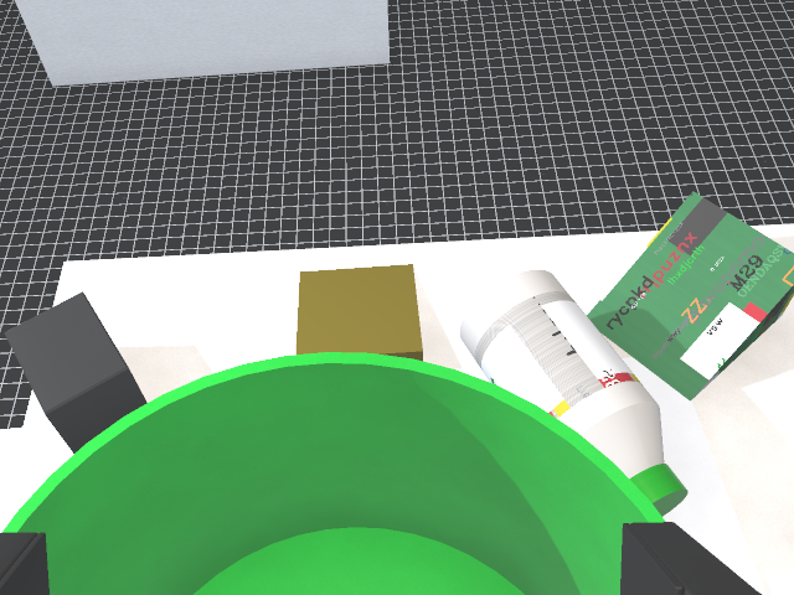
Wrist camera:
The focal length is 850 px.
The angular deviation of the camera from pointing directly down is 36°.
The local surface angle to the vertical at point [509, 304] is 70°.
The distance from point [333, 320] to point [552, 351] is 12.5cm.
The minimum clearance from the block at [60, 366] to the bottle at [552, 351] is 15.9cm.
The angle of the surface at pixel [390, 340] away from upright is 77°.
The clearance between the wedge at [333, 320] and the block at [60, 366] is 7.7cm.
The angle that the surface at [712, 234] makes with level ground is 30°.
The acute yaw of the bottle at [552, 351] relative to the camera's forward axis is 25°.
